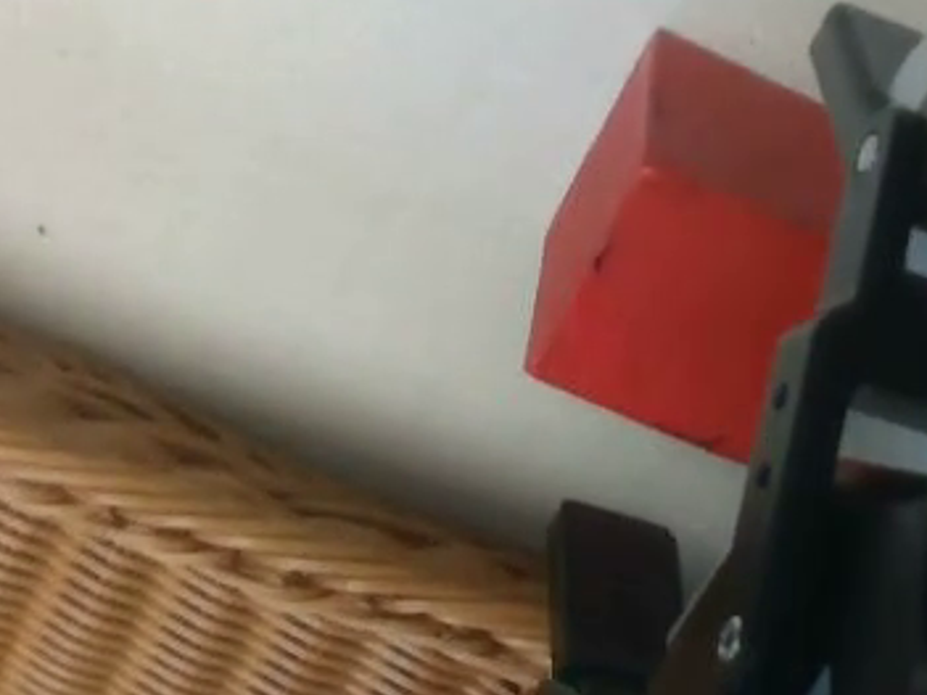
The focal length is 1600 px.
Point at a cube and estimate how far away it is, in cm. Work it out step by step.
Location: (685, 281)
Edge pixels: (618, 410), (765, 80)
Size in the image = √((765 − 618)² + (410 − 80)²) = 361 px
True size ≈ 6.5 cm
Depth = focal length × true size ÷ size in the image = 1600 × 6.5 ÷ 361 = 28.8 cm
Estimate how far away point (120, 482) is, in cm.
29.7
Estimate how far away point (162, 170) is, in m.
0.315
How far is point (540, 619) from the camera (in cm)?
31.7
